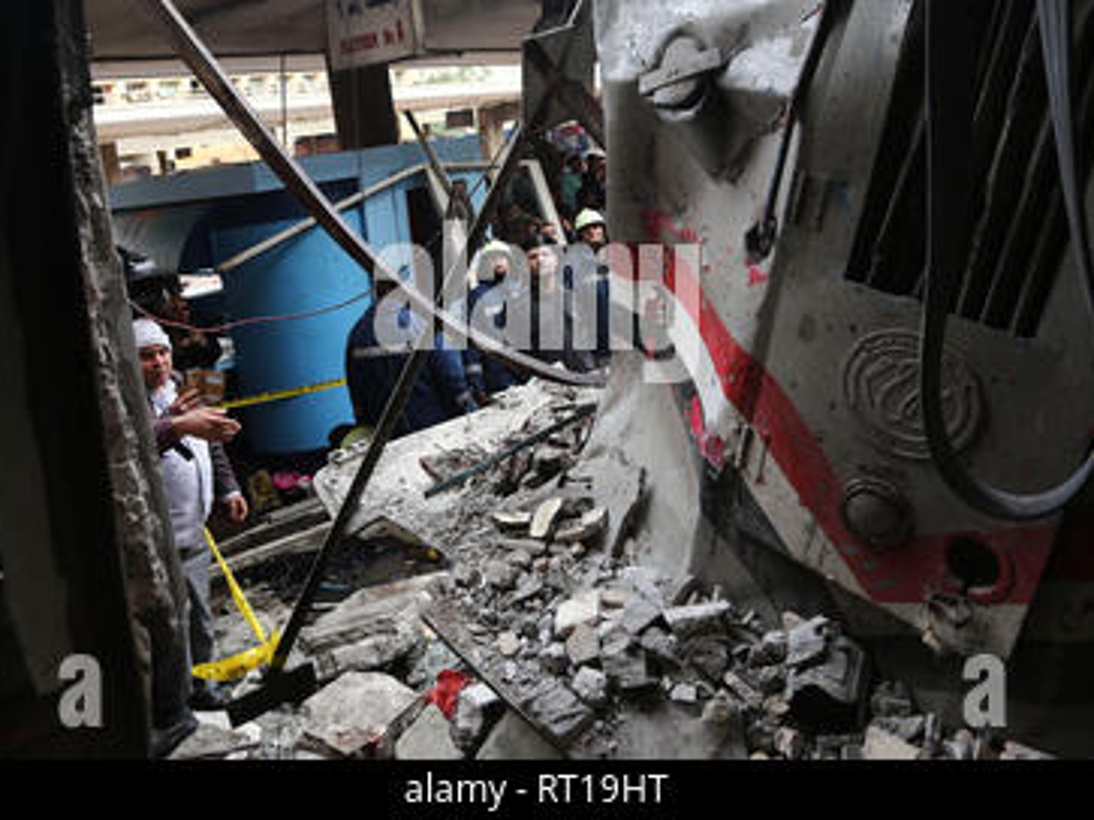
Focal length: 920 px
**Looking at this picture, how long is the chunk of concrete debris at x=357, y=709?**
Around 0.51 meters long.

